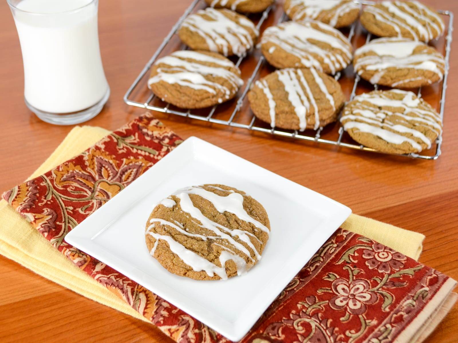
Would the square white plate go between two walls 51 mm apart? Write 1 for yes and 0 for no. 0
The red floral napkin at pixel (x=301, y=309) — depth in mm? Answer in a sentence. Its depth is about 503 mm.
What's the gingersnap cookie at pixel (x=208, y=232)'s width in mm? Tell me briefly. Looks like 83 mm.
